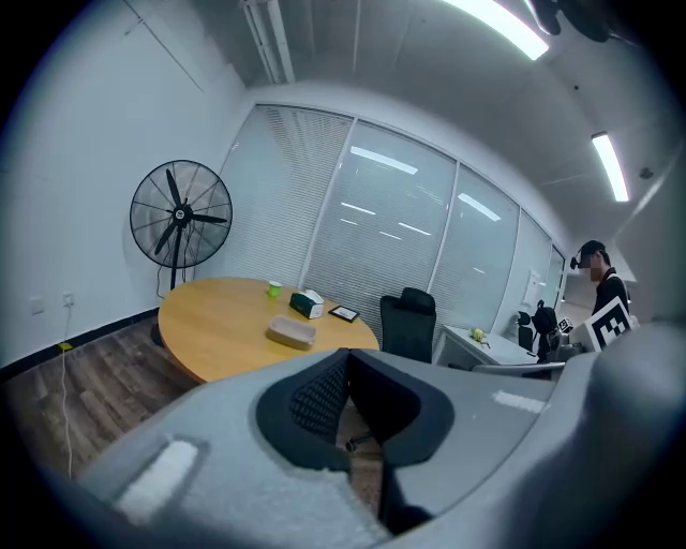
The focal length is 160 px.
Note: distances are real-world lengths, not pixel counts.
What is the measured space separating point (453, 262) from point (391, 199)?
826mm

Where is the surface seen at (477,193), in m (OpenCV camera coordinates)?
(1.380, -0.830, 1.316)

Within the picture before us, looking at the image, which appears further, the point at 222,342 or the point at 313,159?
the point at 313,159

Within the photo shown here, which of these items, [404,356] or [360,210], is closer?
[404,356]

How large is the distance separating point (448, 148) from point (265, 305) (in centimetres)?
207.9

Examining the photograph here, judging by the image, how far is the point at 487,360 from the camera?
828 millimetres

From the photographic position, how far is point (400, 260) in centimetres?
133.9

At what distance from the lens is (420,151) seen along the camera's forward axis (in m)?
1.239

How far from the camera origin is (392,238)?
1315 millimetres

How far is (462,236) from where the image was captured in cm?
135.0

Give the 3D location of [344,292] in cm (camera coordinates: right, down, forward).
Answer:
(-0.7, 16.2, 133.3)

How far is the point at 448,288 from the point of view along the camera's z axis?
4.580 feet

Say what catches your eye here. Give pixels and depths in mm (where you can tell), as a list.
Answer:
- standing fan [180,213]
- table [214,332]: 401 mm

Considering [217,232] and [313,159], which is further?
[313,159]

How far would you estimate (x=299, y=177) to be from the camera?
1.201 m

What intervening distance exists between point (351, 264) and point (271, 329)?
0.913 meters

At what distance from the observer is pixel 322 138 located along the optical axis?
1.174 metres

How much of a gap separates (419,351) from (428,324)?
22.4 centimetres
